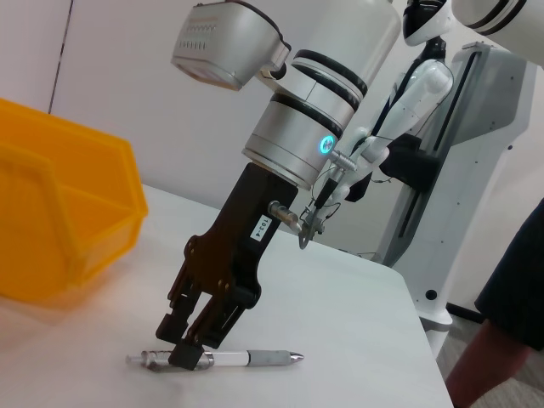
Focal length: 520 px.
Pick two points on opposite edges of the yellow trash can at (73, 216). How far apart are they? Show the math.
Physical span ≈ 16.8 cm
Edges: (73, 123), (73, 304)
Span in the image = 304 - 123 = 181 px
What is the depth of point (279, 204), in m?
0.338
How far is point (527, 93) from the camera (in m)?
1.789
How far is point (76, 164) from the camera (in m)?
0.485
